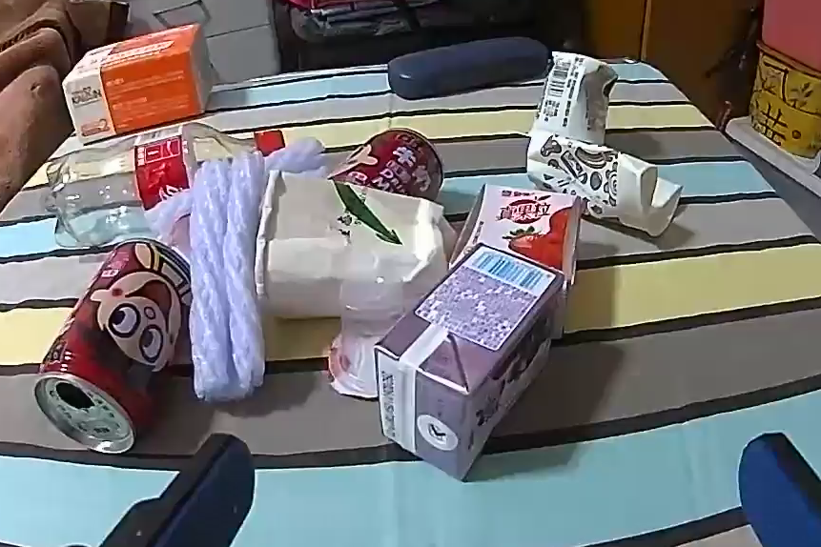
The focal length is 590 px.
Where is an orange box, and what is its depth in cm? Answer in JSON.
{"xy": [155, 79], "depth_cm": 41.9}
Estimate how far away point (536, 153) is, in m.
0.324
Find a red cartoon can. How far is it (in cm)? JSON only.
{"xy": [97, 385], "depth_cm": 17.5}
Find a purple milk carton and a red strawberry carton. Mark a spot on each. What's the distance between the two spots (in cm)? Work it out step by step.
Purple milk carton: at (462, 354), depth ~ 18.1 cm
Red strawberry carton: at (537, 226), depth ~ 26.9 cm
Offset across the image ~ 5.5 cm
Depth offset = 26.9 - 18.1 = 8.8 cm
Total distance = sqrt(offset across the image**2 + depth offset**2) = sqrt(5.5**2 + 8.8**2) = 10.4 cm
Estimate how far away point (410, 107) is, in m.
0.460
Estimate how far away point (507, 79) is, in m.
0.501
